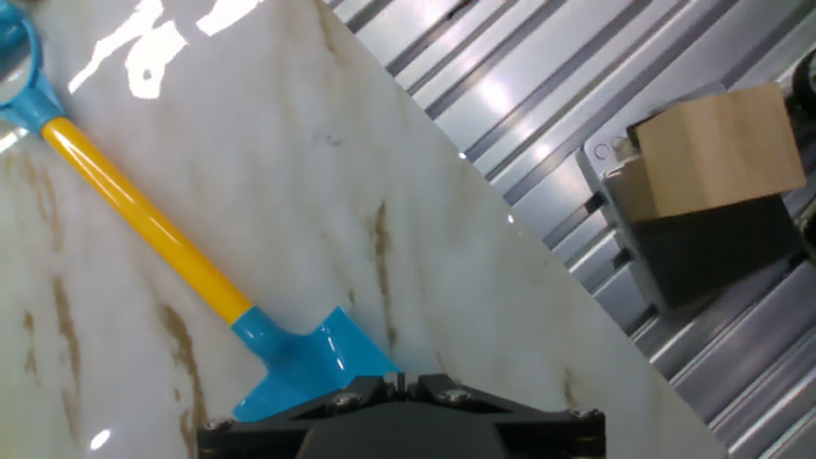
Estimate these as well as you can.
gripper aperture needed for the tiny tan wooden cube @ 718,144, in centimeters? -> 5.9 cm
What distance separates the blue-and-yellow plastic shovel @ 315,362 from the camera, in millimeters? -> 369 mm
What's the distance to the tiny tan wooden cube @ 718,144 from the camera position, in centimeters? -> 31.2 cm
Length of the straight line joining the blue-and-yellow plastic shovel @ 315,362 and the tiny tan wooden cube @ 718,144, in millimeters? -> 268 mm
